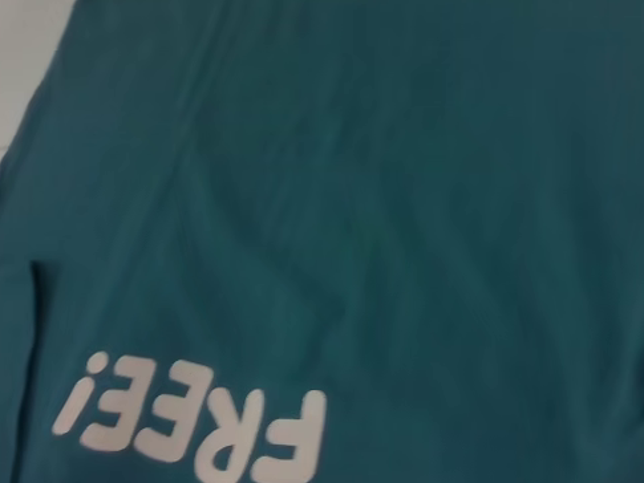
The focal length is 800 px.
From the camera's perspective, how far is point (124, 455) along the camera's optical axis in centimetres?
43.4

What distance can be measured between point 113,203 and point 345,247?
0.632 ft

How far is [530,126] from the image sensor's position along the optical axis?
41.9 centimetres

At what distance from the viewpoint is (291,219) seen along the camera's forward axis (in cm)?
46.6

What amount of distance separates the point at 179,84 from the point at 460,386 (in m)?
0.329

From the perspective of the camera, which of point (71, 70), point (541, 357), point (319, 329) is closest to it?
point (541, 357)

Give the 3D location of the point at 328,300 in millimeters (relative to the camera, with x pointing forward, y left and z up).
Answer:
(423, -3, -31)

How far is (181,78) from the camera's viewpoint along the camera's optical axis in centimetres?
58.6

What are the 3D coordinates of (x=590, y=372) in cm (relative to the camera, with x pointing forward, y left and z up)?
(33.6, -11.2, -5.5)

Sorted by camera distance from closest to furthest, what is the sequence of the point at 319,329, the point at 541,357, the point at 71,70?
the point at 541,357 < the point at 319,329 < the point at 71,70

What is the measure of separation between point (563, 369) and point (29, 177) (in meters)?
0.429

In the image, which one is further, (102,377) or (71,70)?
(71,70)

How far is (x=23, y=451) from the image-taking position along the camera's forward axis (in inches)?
18.50

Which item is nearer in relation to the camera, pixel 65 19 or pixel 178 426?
pixel 178 426

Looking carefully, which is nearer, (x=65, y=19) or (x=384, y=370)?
(x=384, y=370)

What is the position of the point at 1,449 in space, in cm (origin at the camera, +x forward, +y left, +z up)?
(47.8, 18.6, -12.1)

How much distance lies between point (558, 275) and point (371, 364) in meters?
0.098

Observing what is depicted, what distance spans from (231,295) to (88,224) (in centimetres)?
14.7

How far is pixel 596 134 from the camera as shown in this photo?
0.397 meters

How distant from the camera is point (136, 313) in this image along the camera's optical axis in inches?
19.10

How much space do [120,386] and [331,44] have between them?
25.2cm

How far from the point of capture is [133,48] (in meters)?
0.635

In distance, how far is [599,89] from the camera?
0.410 meters
